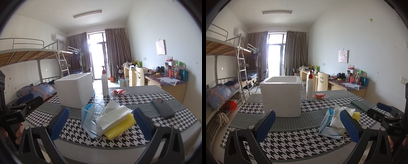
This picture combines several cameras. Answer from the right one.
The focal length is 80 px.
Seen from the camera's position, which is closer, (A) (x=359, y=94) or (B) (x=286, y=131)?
(B) (x=286, y=131)

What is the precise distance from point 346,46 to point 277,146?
6.347 ft

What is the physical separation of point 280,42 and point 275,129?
13.625 feet

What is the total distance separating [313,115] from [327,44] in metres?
2.398

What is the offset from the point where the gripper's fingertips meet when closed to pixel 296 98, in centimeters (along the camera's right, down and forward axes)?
(-4.7, 0.8, 18.6)

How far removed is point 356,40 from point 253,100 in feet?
6.098

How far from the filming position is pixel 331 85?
4.412 feet

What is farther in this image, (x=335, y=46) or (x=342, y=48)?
(x=335, y=46)

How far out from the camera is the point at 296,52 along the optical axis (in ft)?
11.910

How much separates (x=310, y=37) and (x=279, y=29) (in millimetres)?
1679

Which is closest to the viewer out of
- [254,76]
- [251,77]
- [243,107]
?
[243,107]

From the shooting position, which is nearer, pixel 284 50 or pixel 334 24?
pixel 334 24

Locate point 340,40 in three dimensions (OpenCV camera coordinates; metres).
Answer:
(0.827, -1.195, 1.568)

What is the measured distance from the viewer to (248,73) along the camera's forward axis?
267.2 centimetres

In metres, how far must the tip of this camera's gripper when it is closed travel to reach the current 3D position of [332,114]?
0.143

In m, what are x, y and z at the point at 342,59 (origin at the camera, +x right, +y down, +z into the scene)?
(0.828, -0.676, 1.601)

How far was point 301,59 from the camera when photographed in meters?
3.798

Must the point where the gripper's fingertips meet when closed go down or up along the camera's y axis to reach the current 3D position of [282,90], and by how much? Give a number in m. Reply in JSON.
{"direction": "up", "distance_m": 0.027}

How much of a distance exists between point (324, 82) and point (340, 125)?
116.2 centimetres

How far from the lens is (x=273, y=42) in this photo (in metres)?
3.203

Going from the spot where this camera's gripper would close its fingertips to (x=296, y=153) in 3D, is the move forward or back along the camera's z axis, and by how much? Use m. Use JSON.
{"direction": "forward", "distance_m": 0.038}

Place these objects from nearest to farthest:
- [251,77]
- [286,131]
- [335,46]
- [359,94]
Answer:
[286,131] → [359,94] → [335,46] → [251,77]

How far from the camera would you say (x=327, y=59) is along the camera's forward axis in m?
2.228

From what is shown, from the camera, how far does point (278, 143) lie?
193mm

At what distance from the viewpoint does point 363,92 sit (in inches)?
41.76

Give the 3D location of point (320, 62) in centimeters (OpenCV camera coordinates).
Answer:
(47.4, -91.3, 262.0)

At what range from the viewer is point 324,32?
2.143m
